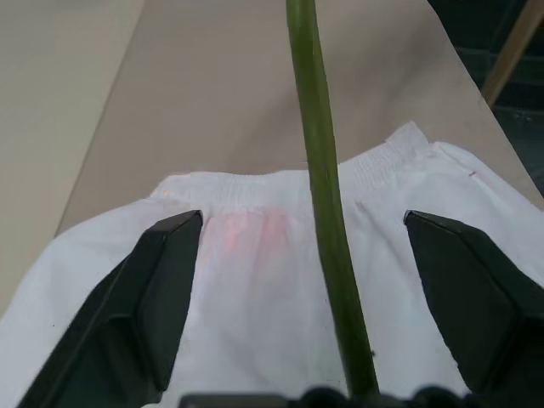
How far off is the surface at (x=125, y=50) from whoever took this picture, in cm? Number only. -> 43.6
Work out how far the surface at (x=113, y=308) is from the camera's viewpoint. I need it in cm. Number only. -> 6.0
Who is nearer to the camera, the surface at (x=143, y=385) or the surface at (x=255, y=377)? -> surface at (x=143, y=385)
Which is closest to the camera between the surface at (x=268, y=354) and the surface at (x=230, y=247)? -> surface at (x=268, y=354)
